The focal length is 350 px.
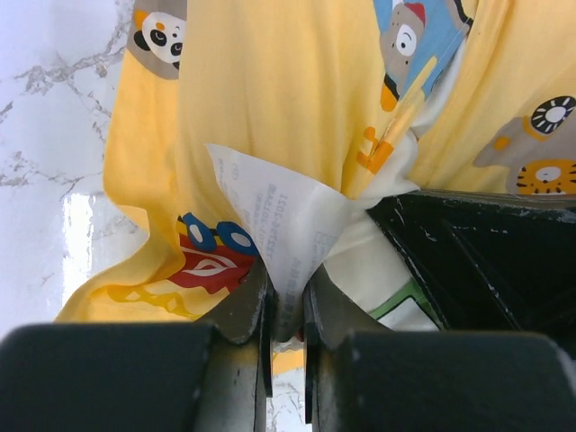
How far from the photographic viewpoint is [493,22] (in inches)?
5.94

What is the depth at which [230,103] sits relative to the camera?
0.133 metres

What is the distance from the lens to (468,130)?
0.545ft

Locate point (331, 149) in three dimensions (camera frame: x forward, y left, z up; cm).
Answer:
(13.6, -1.5, 2.6)

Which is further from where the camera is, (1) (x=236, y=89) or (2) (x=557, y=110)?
(2) (x=557, y=110)

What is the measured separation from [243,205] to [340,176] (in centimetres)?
4.3

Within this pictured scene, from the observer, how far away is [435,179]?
17.0 centimetres

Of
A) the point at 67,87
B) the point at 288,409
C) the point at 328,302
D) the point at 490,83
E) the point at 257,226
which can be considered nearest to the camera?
the point at 328,302

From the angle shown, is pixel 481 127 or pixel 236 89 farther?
pixel 481 127

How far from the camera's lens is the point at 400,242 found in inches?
6.14

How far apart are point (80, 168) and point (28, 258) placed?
0.175 feet

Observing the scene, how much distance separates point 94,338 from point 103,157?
18.2 centimetres

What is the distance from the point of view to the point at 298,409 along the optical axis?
0.774ft

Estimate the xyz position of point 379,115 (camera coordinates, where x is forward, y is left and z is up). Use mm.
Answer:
(142, -35, 41)

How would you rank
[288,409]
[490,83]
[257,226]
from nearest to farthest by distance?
[257,226]
[490,83]
[288,409]

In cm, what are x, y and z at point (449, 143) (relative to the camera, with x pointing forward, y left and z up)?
(16.8, -7.5, 3.5)

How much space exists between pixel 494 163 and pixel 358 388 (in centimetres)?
17.5

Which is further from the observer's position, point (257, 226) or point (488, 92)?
point (488, 92)

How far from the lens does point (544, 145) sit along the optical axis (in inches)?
6.67

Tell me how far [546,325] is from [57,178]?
8.76 inches

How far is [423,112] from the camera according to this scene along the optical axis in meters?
0.158

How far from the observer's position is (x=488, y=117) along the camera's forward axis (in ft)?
0.541

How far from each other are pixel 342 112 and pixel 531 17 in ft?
0.319
